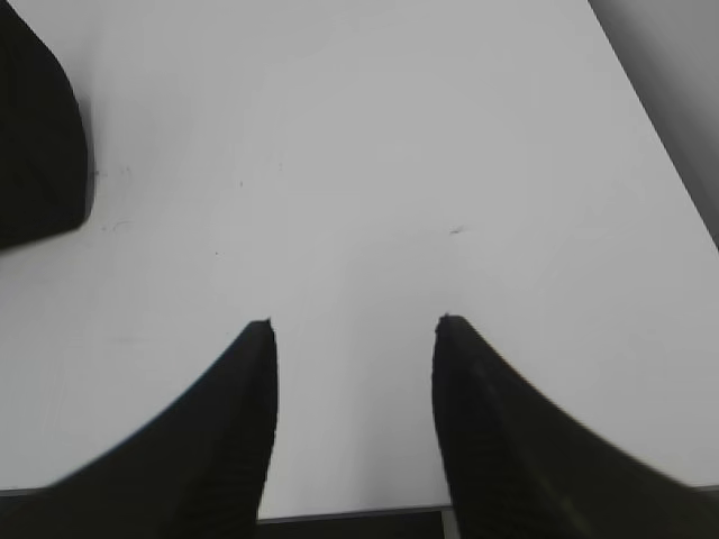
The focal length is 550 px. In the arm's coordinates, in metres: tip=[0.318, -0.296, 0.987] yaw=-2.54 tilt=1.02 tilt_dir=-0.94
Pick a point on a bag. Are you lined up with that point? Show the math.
Bag: at (34, 147)
Going straight down, the gripper lands at: (372, 515)
Gap right in the picture ≈ -0.213 m
Gap up in the picture ≈ 0.215 m
Picture right, in the arm's axes = (cos(yaw), sin(yaw)) = (cos(-2.54), sin(-2.54)) = (-0.824, -0.566)
Picture up, in the arm's axes = (-sin(yaw), cos(yaw)) = (0.566, -0.824)
Move = gap right × picture right + gap up × picture up = -0.213 × (-0.824, -0.566) + 0.215 × (0.566, -0.824) = (0.297, -0.057) m
Goal = tip + move = (0.318, -0.296) + (0.297, -0.057) = (0.615, -0.353) m
Distance to move = √(0.297² + (-0.057)²) = 0.302 m
Lined up (within 0.02 m)? 0.302 ≥ 0.02, so no
